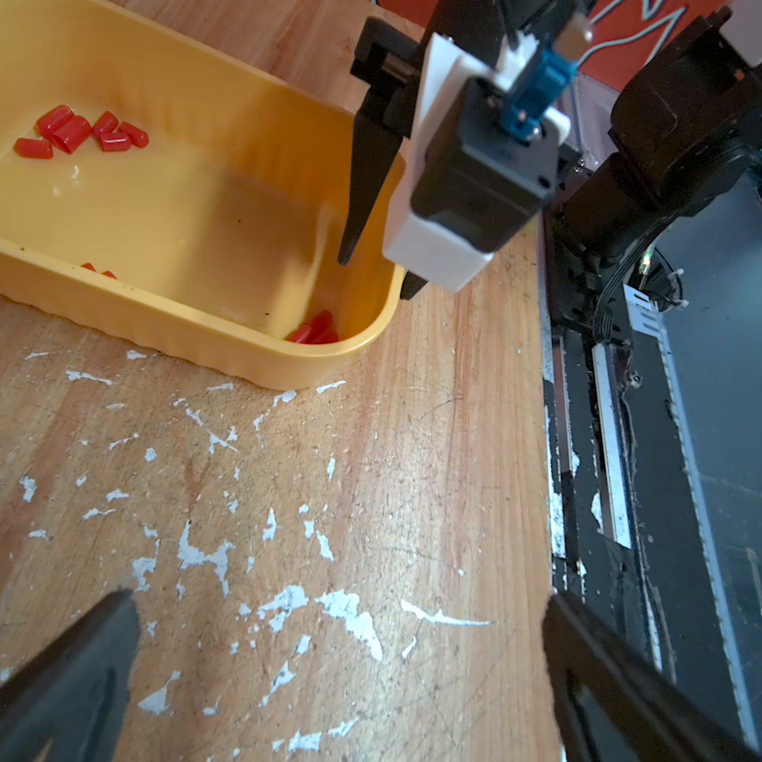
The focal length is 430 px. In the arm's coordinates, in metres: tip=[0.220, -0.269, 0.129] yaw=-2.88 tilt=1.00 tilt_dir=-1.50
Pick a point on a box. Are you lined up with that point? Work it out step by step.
Box: at (115, 311)
Going straight down, the gripper lands at: (265, 615)
Error right in the picture ≈ -0.082 m
Error up in the picture ≈ 0.114 m
Picture right, in the arm's axes = (cos(yaw), sin(yaw)) = (cos(-2.88), sin(-2.88)) = (-0.966, -0.259)
Picture up, in the arm's axes = (-sin(yaw), cos(yaw)) = (0.259, -0.966)
Move = error right · picture right + error up · picture up = -0.082 · (-0.966, -0.259) + 0.114 · (0.259, -0.966) = (0.109, -0.089) m
New position = tip + move = (0.220, -0.269) + (0.109, -0.089) = (0.329, -0.358) m
Length of the move = √(0.109² + (-0.089)²) = 0.141 m
Lined up (within 0.02 m)? 0.141 ≥ 0.02, so no
